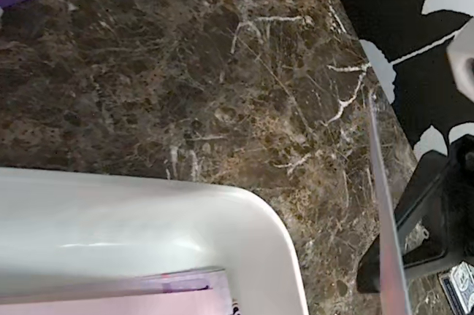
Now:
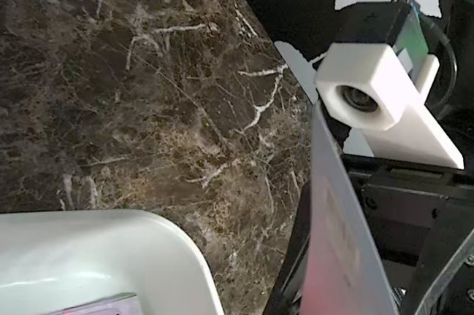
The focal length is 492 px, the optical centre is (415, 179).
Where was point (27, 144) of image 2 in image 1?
[143, 113]
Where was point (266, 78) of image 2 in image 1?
[351, 74]
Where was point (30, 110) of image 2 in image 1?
[148, 82]
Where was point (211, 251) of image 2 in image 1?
[291, 236]
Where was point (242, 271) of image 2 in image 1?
[316, 260]
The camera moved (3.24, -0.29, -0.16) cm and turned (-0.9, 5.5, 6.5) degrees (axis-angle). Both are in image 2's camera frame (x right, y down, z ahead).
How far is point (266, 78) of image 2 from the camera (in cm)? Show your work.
Match in image 1: (351, 74)
Lens distortion: small, but non-square pixels can throw off triangulation
Estimated depth: about 64.2 cm
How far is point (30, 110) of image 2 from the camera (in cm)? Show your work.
Match in image 1: (148, 82)
Lens distortion: small, but non-square pixels can throw off triangulation
Estimated depth: about 35.2 cm
